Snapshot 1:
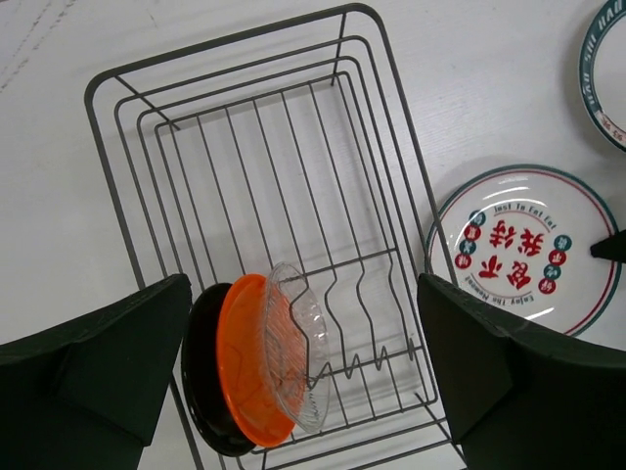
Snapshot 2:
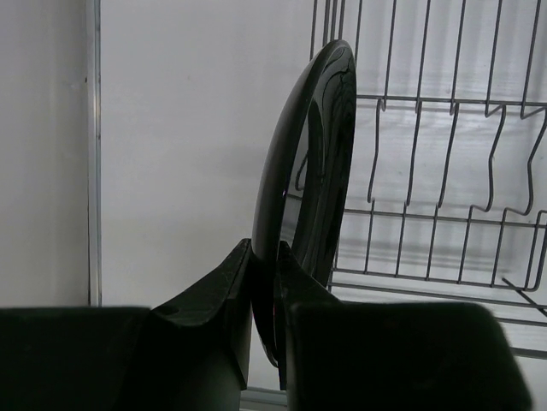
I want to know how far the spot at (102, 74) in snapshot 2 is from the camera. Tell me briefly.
Estimated at 14.3 in.
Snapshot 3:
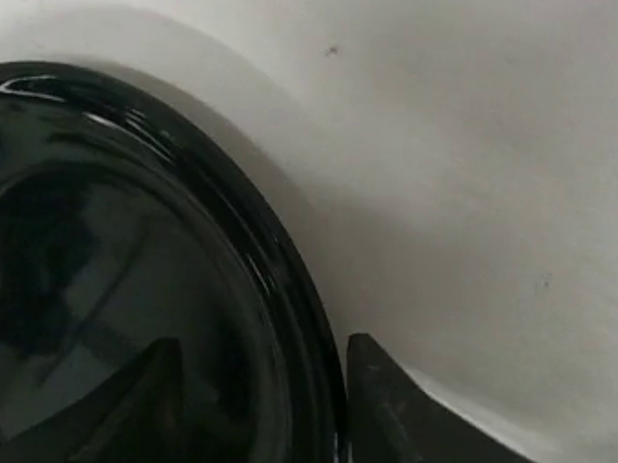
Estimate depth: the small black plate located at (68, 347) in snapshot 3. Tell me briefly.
I'd estimate 7.1 in.
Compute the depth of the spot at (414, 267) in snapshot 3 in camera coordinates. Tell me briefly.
Looks like 5.9 in.
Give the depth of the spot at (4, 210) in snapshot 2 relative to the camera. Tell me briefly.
Maybe 12.4 in.
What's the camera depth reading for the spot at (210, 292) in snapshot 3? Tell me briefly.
I'd estimate 6.2 in.
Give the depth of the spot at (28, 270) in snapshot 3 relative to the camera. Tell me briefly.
Around 7.1 in.
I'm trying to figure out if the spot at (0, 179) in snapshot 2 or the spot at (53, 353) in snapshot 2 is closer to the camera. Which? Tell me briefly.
Going with the spot at (53, 353) in snapshot 2.
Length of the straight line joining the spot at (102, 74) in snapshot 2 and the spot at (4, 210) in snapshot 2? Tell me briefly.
It comes to 6.7 in.
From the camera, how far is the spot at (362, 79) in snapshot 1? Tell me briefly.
About 16.3 in.
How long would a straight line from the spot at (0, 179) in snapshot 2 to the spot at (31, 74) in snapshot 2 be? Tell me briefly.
It's about 4.4 in.
